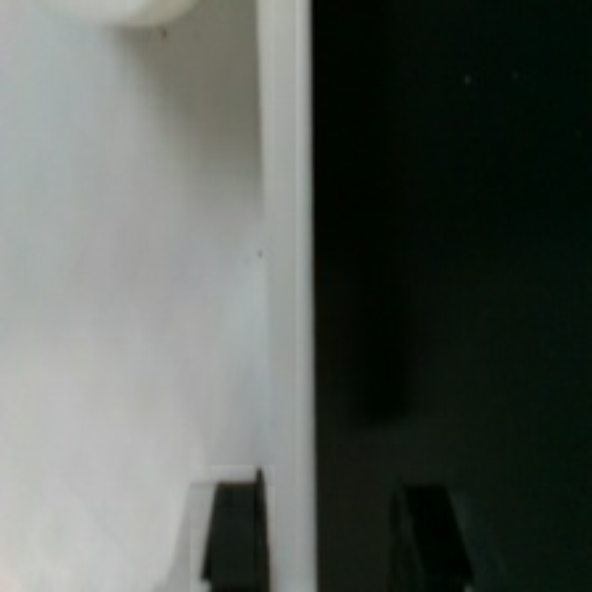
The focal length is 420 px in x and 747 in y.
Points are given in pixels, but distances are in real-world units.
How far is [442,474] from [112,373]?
8.1 centimetres

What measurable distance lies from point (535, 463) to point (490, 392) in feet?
0.057

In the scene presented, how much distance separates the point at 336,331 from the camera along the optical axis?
0.304ft

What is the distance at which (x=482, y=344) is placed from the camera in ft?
0.313

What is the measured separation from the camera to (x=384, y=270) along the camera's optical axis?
0.091 m

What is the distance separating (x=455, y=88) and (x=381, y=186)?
0.060 feet

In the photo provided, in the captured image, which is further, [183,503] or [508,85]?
[183,503]

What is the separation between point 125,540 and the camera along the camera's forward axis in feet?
0.356

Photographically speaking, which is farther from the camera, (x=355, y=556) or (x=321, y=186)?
(x=355, y=556)

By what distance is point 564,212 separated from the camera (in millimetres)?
91

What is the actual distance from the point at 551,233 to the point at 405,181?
3.4 centimetres

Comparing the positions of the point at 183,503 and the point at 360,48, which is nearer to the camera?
the point at 360,48

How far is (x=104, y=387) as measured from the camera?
102 millimetres

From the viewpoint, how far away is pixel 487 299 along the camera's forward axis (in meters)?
0.094

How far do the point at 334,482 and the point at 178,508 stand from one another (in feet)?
0.134

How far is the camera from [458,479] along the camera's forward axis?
0.102m

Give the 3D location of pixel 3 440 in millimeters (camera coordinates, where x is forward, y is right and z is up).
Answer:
(94, -66, -19)

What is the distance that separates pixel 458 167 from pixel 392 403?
3.3 cm

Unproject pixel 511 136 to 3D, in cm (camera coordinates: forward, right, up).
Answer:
(8.8, 4.4, 1.8)

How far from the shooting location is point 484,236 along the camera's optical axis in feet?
0.298

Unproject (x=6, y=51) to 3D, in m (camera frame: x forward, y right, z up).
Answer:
(0.088, -0.062, 0.029)
